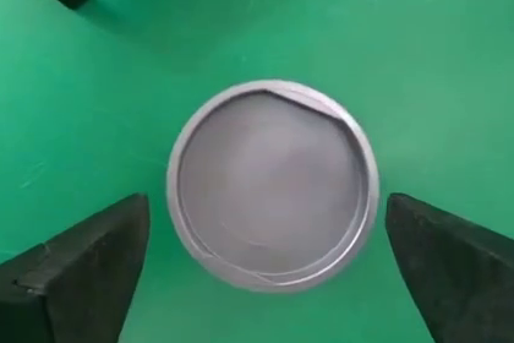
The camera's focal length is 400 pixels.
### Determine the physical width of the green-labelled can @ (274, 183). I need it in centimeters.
Maybe 6.3 cm.

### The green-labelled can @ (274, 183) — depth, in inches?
I'd say 4.8 in.

